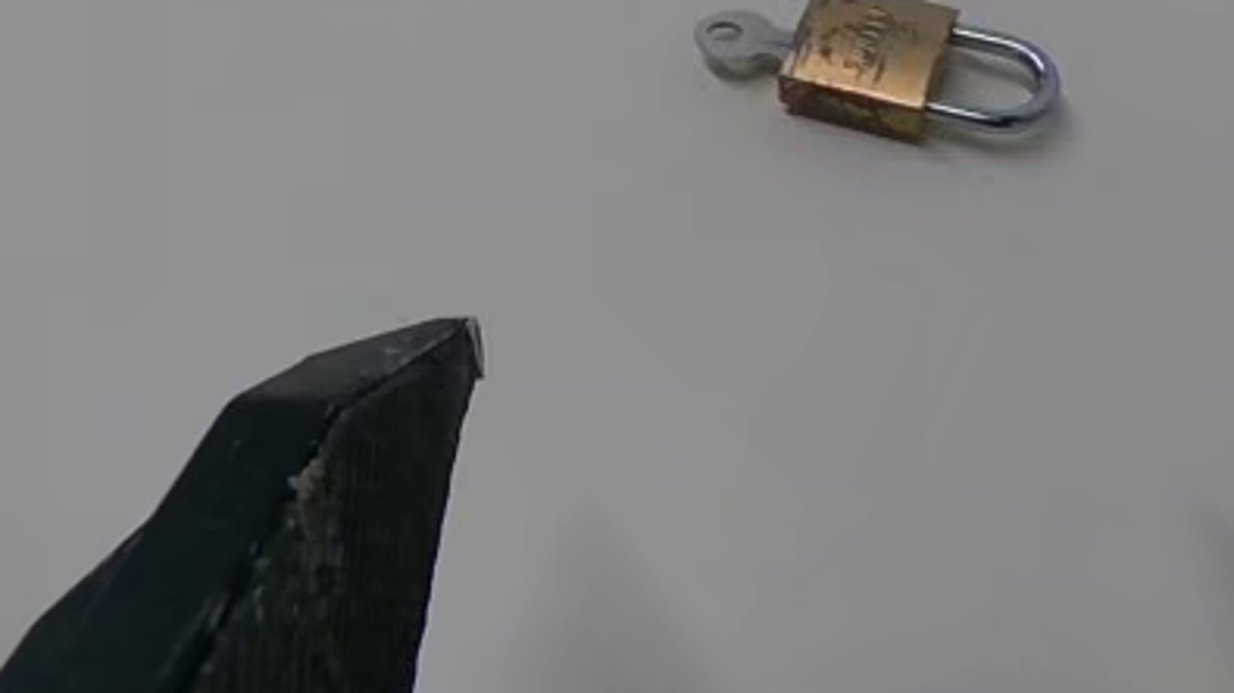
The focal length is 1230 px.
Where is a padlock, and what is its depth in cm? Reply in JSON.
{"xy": [860, 67], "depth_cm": 18.9}
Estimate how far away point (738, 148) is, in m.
0.191
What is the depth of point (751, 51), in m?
0.199
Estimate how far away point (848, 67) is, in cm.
18.9
